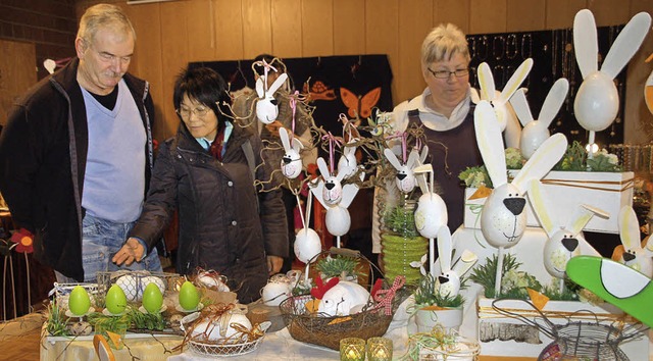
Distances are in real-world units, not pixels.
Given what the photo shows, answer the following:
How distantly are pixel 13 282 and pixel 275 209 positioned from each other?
1.90m

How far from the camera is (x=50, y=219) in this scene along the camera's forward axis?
1.99 metres

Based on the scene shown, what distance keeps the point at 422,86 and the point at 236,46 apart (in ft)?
4.95

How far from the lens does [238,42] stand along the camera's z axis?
176 inches

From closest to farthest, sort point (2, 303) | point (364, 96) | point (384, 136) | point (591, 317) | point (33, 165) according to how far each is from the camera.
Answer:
point (591, 317) < point (384, 136) < point (33, 165) < point (2, 303) < point (364, 96)

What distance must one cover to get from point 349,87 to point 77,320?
281cm

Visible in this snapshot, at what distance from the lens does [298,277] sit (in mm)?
1637

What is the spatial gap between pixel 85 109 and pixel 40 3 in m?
3.11

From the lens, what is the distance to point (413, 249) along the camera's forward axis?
162 cm

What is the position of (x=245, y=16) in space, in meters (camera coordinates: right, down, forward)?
(-0.63, -1.26, 4.42)

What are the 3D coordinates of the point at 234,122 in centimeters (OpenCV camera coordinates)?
(-34, -21, 210)

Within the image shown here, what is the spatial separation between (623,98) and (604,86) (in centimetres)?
249

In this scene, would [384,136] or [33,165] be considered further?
[33,165]

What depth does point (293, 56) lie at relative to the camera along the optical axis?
4.29 metres

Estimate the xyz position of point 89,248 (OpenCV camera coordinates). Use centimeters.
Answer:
(-84, 24, 202)

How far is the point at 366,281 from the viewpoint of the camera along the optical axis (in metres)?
1.77

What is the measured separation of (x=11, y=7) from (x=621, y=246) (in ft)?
14.5

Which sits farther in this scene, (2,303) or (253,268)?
(2,303)

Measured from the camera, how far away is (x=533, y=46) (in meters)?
3.60

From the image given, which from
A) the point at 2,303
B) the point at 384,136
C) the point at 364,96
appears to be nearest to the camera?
the point at 384,136

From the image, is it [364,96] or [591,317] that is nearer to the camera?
[591,317]

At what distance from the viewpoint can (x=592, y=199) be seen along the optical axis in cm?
135

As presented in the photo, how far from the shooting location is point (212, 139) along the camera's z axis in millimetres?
2080
